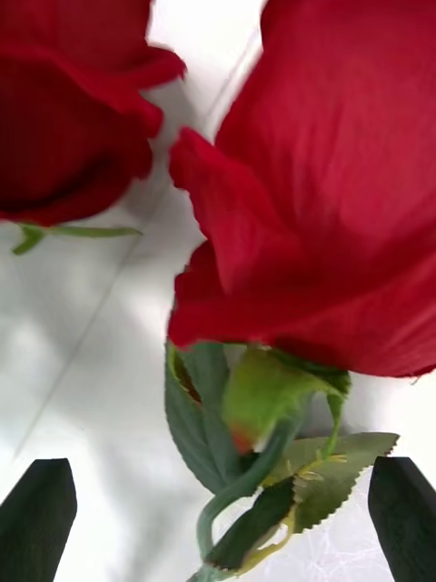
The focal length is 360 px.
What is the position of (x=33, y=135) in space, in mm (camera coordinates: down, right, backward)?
(-29, -33, -65)

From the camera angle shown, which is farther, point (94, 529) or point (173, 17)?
point (94, 529)

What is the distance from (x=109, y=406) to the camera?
129 mm

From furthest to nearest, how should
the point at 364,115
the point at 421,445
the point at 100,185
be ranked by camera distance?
the point at 421,445 → the point at 100,185 → the point at 364,115

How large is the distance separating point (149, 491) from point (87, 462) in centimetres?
2.6

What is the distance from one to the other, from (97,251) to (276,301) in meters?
0.08

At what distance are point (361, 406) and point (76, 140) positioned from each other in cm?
11.1

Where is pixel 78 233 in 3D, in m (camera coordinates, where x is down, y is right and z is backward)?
(-0.019, -0.043, -0.115)

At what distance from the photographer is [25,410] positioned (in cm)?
13.6

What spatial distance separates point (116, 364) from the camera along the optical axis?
12.5 cm

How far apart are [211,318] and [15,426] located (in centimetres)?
12.2

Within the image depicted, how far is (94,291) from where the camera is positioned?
0.396ft

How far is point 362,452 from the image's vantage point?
113mm

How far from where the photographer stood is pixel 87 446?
135mm

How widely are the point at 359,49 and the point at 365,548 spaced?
15.3cm

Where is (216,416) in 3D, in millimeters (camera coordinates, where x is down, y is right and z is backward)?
(33, 1, -93)

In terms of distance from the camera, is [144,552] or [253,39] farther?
[144,552]

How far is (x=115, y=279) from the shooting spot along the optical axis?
0.12 metres

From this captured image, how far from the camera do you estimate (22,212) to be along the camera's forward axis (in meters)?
0.08

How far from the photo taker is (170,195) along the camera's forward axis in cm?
11.0

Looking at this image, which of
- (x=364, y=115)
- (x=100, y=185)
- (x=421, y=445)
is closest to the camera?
(x=364, y=115)

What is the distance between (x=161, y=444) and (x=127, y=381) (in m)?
0.03

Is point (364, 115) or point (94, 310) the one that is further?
point (94, 310)
